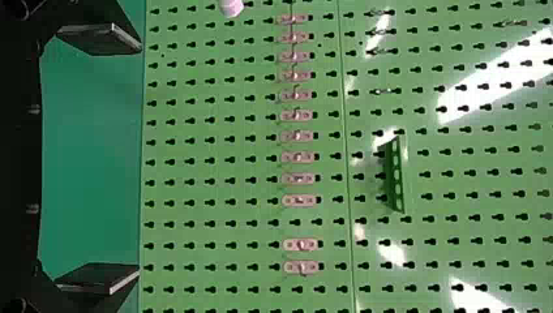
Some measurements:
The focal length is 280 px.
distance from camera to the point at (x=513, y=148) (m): 0.643
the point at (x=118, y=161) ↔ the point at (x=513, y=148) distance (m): 0.895
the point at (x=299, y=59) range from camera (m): 0.688
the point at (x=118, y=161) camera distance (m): 0.615
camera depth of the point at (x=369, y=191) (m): 0.645
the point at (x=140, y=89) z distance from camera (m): 0.702
